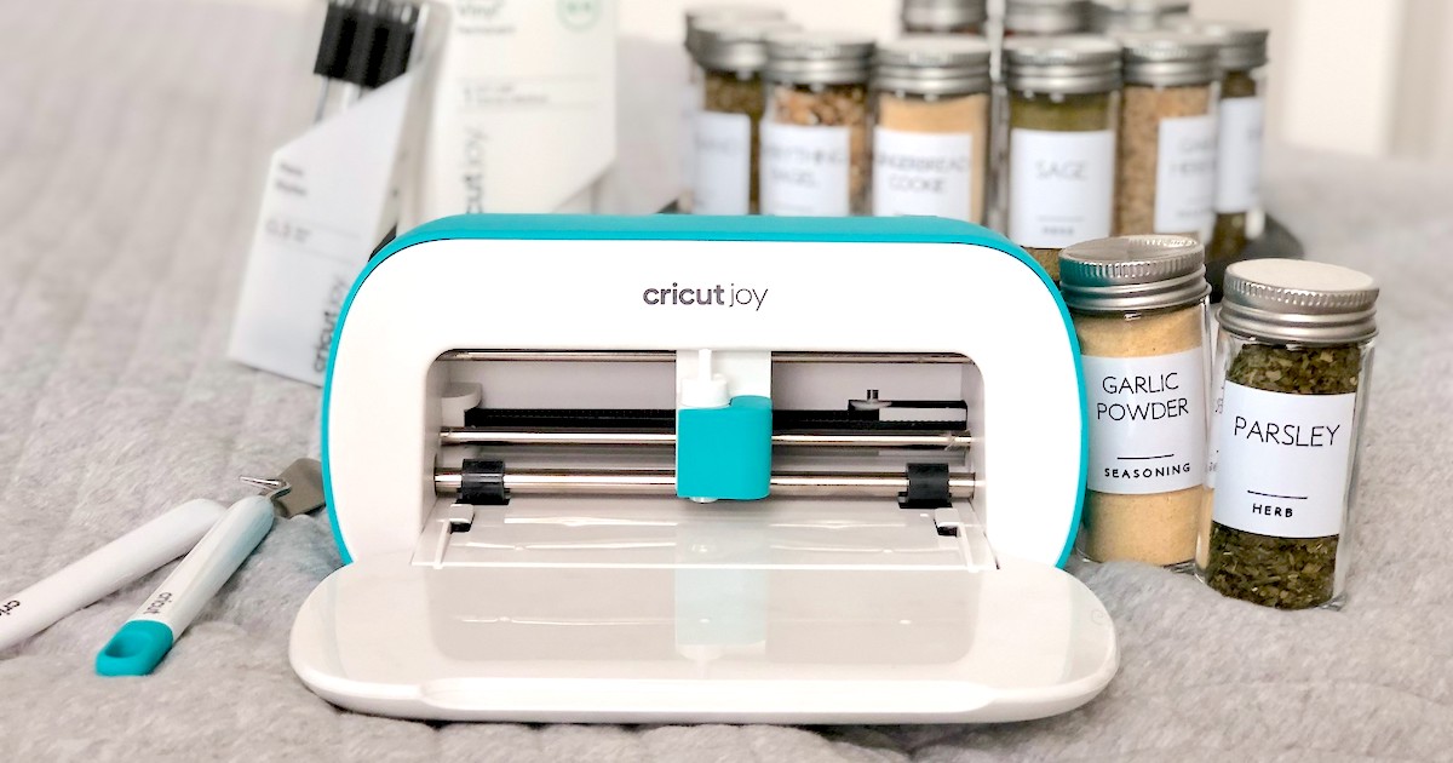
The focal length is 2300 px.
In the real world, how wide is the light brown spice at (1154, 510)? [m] Roughly 0.034 m.
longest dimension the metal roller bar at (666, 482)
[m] Roughly 0.159 m.
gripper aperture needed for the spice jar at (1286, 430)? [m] Roughly 0.040 m.
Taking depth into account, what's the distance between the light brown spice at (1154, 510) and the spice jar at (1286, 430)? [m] Roughly 0.057 m.
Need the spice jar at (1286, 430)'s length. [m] Roughly 0.096 m.
